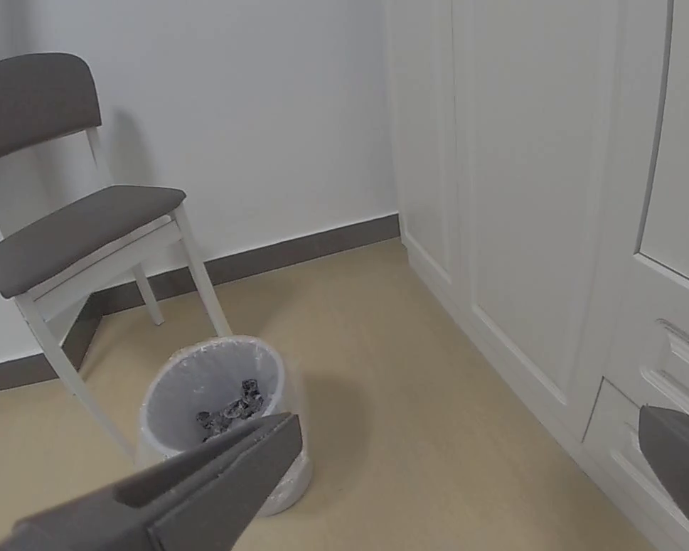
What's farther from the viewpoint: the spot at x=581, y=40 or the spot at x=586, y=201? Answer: the spot at x=586, y=201
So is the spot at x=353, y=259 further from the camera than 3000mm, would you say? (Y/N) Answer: N
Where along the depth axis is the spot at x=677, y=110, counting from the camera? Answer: approximately 194mm
